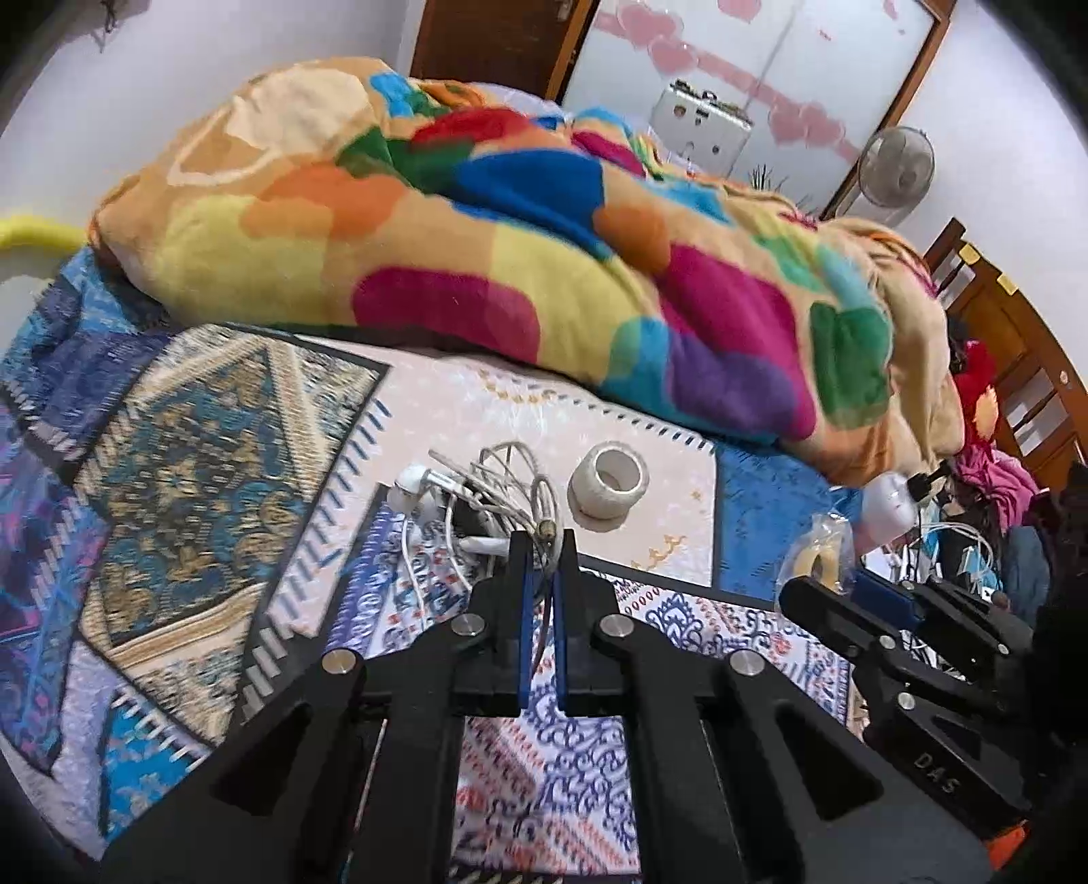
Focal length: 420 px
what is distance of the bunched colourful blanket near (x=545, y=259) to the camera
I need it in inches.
11.3
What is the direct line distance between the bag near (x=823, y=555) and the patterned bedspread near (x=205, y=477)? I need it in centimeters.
30.2
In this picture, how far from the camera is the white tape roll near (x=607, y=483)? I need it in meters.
0.220
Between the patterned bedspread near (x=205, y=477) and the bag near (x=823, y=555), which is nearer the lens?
bag
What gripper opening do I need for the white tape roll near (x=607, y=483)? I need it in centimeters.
4.3
